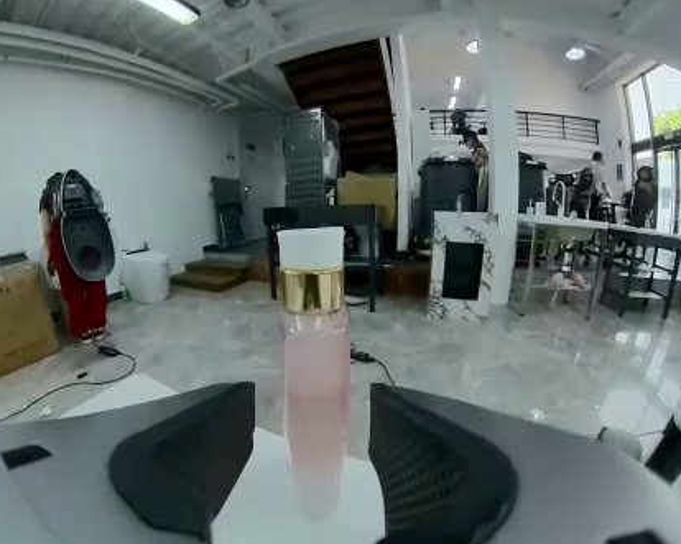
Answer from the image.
What's the distance from my viewpoint to the bottle near 315,375, in meters?
0.13 m

Roughly how far is the bottle near 315,375 from the spot at 410,288 in the actual scene, in meters?
2.23 m

Which is farther out, the spot at 456,250 or the spot at 410,288?
The spot at 410,288

Determine whether the spot at 505,181 is positioned at a distance of less than 0.9 m from the camera. (yes/no)
No

